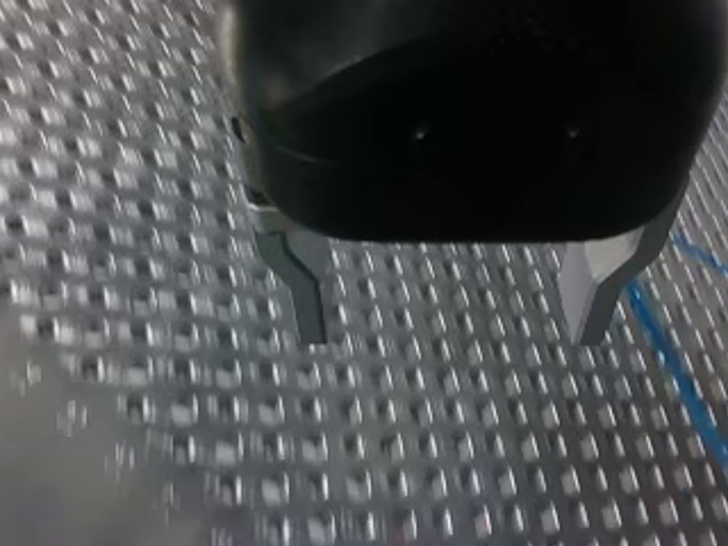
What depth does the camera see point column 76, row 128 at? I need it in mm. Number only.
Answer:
283
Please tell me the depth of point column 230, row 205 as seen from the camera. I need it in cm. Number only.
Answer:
28.6
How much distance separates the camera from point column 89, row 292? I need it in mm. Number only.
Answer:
242
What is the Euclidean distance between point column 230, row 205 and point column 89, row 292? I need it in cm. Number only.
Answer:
6.8
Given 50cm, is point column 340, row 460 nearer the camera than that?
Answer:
Yes
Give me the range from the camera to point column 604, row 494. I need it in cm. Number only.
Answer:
26.1
